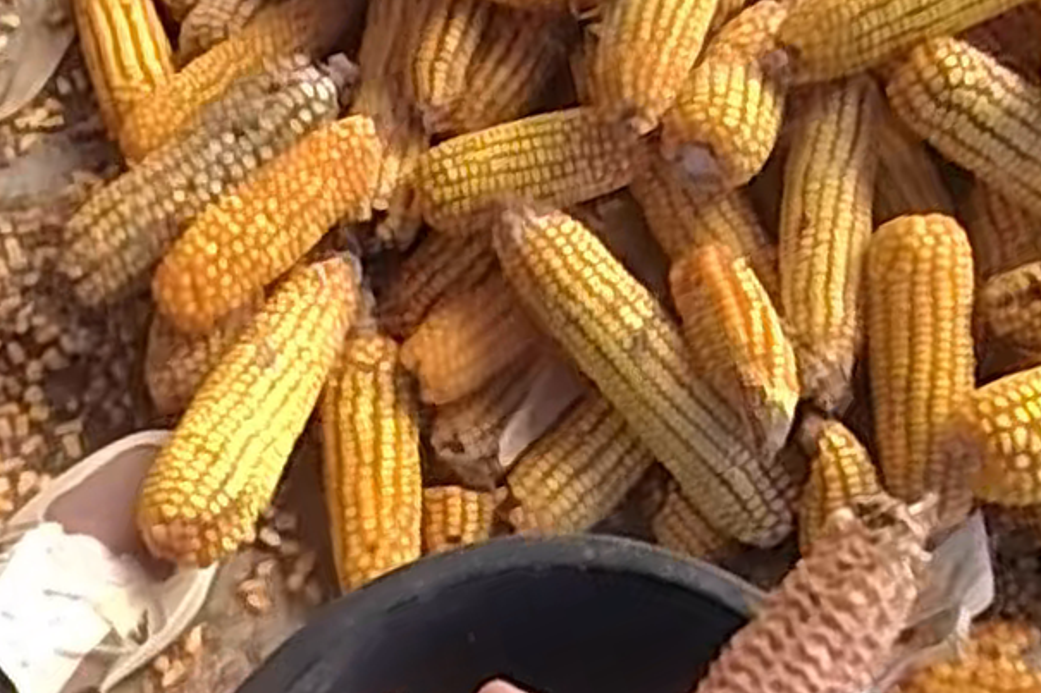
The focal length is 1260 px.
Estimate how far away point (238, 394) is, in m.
0.56
